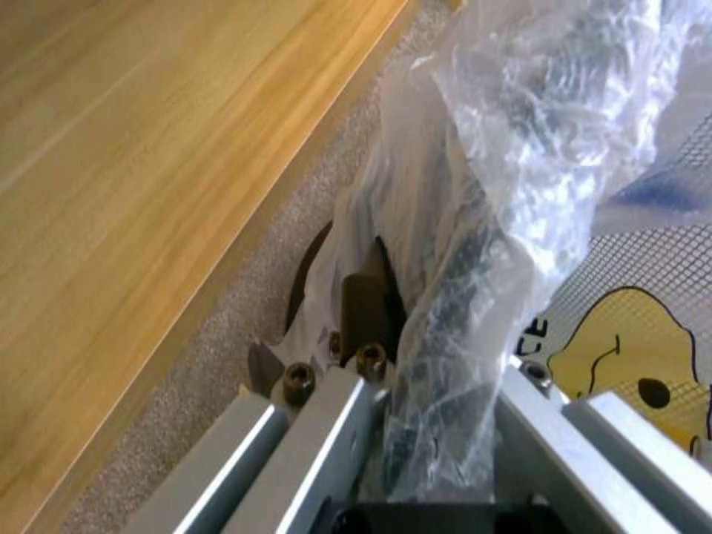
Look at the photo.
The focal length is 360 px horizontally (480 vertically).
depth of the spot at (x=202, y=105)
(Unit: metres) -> The spot at (x=202, y=105) sits about 0.291m away.
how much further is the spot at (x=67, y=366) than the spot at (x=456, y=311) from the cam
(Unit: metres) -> Approximately 0.135m.
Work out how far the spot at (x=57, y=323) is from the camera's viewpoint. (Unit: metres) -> Approximately 0.228m.
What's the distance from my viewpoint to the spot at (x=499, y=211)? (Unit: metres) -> The spot at (x=499, y=211) sits about 0.090m away.
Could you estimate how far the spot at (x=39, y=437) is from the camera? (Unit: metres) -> Its depth is about 0.213m.
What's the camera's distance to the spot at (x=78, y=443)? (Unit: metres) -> It's 0.219m away.
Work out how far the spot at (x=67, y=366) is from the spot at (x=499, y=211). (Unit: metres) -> I get 0.261m.
